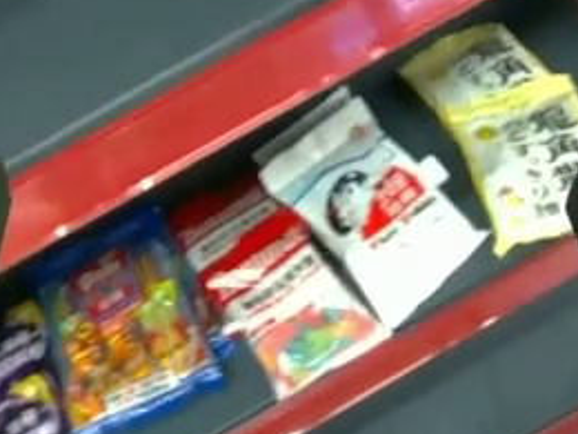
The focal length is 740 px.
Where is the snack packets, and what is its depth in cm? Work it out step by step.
Location: (305, 261)
Edge pixels: (249, 256), (334, 368)
Size in the image = sqrt((334 - 249)^2 + (368 - 256)^2) = 141 px
Real size ≈ 14.1 cm
Depth = focal length * real size / size in the image = 740 * 14.1 / 141 = 74.0 cm
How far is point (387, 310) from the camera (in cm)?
72.4
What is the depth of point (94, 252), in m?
0.839
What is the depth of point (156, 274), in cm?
80.3
